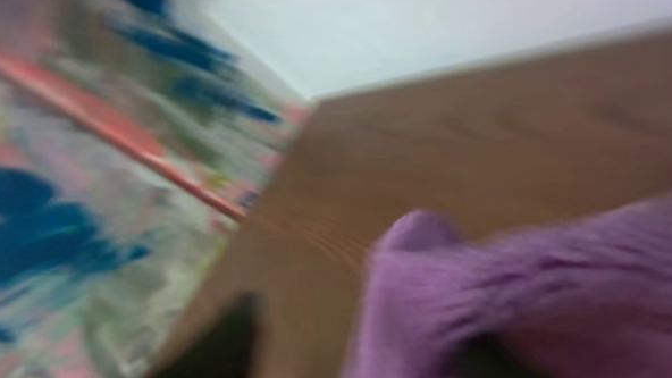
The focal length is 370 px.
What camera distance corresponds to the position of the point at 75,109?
0.964m

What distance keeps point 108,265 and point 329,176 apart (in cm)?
74.8

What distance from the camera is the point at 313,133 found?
88.1 cm

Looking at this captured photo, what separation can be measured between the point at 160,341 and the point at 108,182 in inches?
19.53

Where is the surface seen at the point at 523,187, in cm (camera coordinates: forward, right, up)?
(37.3, 19.1, 0.1)

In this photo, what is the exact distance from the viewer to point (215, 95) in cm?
112.0

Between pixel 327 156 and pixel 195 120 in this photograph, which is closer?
pixel 327 156

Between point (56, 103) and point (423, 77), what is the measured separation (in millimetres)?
930

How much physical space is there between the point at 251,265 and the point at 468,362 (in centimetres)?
71.5

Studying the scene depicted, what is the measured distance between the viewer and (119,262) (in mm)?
1045

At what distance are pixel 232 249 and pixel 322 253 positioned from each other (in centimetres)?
36.5

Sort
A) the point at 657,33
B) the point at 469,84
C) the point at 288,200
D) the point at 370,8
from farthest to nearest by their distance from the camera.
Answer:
the point at 288,200, the point at 370,8, the point at 469,84, the point at 657,33

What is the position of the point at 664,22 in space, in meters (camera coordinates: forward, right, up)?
(0.357, 0.325, 0.165)

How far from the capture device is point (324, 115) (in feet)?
2.928

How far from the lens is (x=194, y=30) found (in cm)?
106.6

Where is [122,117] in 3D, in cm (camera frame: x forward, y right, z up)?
(101.7, -59.5, 19.9)

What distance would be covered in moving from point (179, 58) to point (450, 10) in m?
0.829

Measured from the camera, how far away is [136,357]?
1082 millimetres

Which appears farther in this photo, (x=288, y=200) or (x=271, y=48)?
(x=271, y=48)

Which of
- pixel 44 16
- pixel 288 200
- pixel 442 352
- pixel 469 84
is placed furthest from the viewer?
pixel 44 16

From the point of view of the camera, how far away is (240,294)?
702mm

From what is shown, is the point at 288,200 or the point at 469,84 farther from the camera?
the point at 288,200

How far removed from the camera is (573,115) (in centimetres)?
37.5
